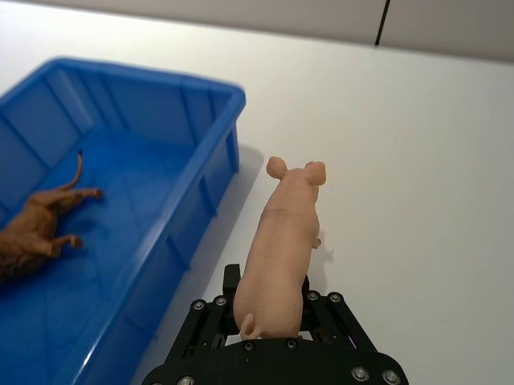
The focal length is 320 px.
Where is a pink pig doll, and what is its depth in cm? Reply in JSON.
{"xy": [282, 249], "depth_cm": 14.2}
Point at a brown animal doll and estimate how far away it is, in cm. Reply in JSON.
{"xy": [36, 228], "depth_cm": 21.6}
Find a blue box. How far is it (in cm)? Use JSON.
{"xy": [160, 77], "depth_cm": 24.5}
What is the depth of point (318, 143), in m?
0.29
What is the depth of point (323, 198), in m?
0.26
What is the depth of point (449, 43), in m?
0.36
